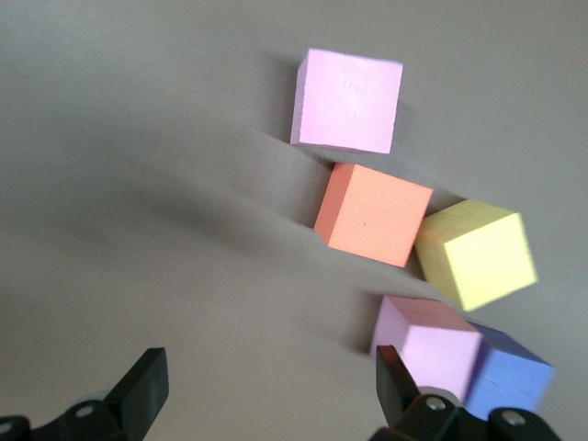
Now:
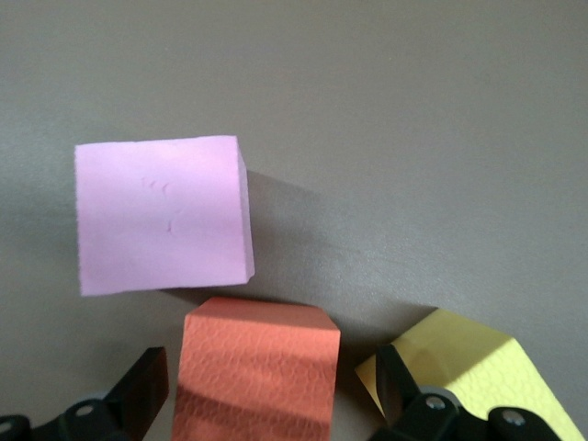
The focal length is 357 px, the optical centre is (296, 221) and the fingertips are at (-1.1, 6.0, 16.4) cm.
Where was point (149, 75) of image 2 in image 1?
out of view
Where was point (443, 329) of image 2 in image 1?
[470, 208]
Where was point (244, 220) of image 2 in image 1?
[394, 118]
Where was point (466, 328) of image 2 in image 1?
[486, 208]
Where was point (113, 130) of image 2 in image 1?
[292, 36]
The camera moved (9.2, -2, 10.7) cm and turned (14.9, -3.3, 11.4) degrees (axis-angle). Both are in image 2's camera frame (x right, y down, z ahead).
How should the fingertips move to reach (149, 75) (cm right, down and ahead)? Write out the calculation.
Same point in image 1: out of view, so can't triangulate
Depth ≈ 20.2 cm
Right of the camera ≈ -8.4 cm
Down from the camera ≈ -8.4 cm
From the fingertips = (right, down, depth) − fingertips = (-8.4, -8.4, 20.2) − (-1.1, 6.0, 16.4) = (-7.3, -14.4, 3.8) cm
Between the fingers? no
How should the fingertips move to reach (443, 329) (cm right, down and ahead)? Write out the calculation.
Same point in image 1: (470, 208)
Lens distortion: small
Without the rotation = (470, 208) rotated by (-14.9, 3.3, -11.4) degrees = (502, 264)
Parallax in y = 264 − 329 = -65 px
Pixels from centre = 264 − 221 = 43 px
Depth = (focal length × move down − pixels from centre × move ahead) ÷ parallax = (357 × (-2) − 43 × 10.7) ÷ (-65) = (-714 − 460.1) ÷ (-65) = -1174.1 ÷ (-65) = 18.1 cm
Right of the camera = (x − centre x) × depth ÷ focal length = (443 − 296) × 18.1 ÷ 357 = 7.5 cm
Down from the camera = (y − centre y) × depth ÷ focal length = (329 − 221) × 18.1 ÷ 357 = 5.5 cm
From the fingertips = (right, down, depth) − fingertips = (7.5, 5.5, 18.1) − (-1.1, 6.0, 16.4) = (8.6, -0.5, 1.7) cm
Between the fingers? no
